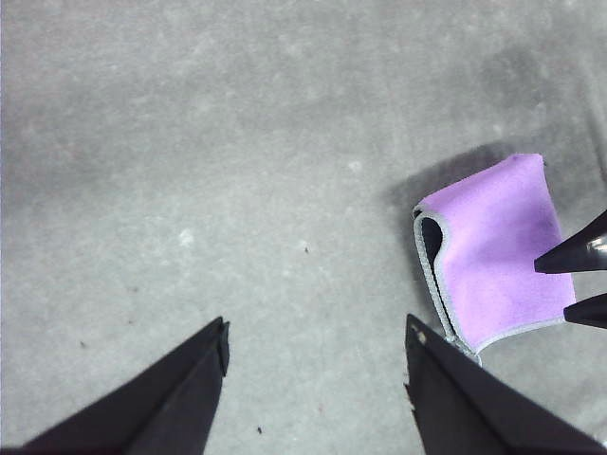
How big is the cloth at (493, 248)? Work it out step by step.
True size ~ 12.9 cm
Edges: (470, 176), (520, 331)
Apparent size = sqrt((520 - 470)**2 + (331 - 176)**2) = 163 px
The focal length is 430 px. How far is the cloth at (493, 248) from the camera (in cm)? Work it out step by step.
Distance = focal length * true size / apparent size = 430 * 12.9 / 163 = 34.0 cm
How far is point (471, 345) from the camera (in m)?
0.327
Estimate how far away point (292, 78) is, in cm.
29.8
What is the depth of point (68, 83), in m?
0.256
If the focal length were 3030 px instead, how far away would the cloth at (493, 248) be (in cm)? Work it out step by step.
Distance = focal length * true size / apparent size = 3030 * 12.9 / 163 = 239.8 cm
